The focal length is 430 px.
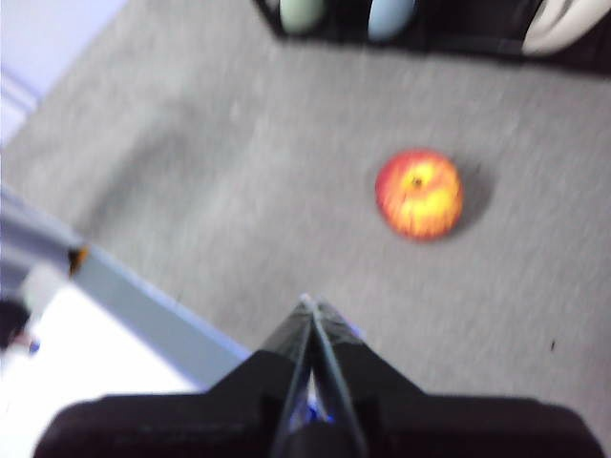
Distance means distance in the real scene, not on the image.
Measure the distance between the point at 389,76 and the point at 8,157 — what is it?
65.6cm

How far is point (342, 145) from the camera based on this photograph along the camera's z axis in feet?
1.522

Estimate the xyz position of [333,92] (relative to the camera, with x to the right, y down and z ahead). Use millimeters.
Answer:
(24, -159, 504)

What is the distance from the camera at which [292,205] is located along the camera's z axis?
1.493ft

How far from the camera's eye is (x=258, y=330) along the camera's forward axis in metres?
0.409

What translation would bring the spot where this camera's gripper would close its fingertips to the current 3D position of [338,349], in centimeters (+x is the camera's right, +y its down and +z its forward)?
(0.6, 0.2, -3.6)

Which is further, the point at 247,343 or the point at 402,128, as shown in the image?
the point at 402,128

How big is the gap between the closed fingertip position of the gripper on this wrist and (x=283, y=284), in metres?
0.289

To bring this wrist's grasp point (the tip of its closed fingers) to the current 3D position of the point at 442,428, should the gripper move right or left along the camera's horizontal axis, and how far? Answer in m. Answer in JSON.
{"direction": "right", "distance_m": 0.016}

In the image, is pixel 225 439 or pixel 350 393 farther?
pixel 350 393

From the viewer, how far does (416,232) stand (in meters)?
0.349

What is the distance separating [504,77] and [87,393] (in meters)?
0.530

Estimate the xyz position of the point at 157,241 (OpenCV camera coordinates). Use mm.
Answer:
(-185, 17, 510)

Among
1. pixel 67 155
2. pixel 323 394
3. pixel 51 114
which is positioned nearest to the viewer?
pixel 323 394

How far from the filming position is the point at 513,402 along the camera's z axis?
58 millimetres

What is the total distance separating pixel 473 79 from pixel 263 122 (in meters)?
0.242

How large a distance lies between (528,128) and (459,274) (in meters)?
0.151

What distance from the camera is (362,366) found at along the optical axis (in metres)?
0.090

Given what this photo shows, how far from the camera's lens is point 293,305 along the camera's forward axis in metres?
0.405

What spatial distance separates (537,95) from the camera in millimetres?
401

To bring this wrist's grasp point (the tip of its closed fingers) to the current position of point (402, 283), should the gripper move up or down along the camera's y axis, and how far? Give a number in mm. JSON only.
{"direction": "down", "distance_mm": 23}

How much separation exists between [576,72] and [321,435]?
443 mm

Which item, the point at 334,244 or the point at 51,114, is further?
the point at 51,114

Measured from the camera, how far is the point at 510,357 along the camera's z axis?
0.319m

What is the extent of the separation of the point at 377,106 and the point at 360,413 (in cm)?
43.5

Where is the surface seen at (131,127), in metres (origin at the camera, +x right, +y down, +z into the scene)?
(-0.266, -0.147, 0.632)

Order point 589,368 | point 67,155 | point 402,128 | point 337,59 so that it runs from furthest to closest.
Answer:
point 67,155, point 337,59, point 402,128, point 589,368
